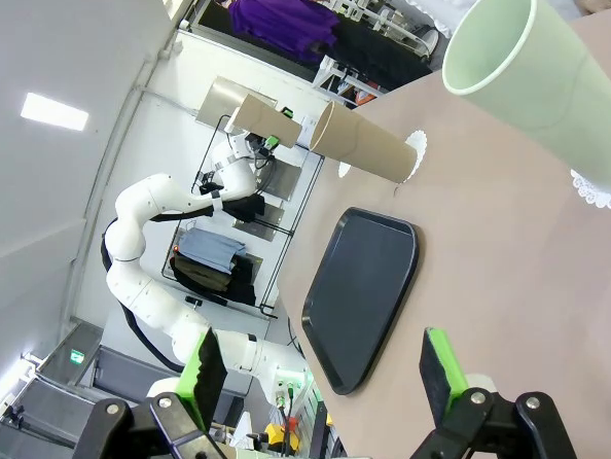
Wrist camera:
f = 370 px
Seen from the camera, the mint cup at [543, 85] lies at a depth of 0.16 metres.
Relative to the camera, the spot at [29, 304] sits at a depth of 2.89 metres.
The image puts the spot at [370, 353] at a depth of 0.46 metres.
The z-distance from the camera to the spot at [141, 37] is 3.27 metres.
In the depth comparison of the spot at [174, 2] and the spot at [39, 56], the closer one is the spot at [39, 56].
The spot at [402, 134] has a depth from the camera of 0.65 metres.
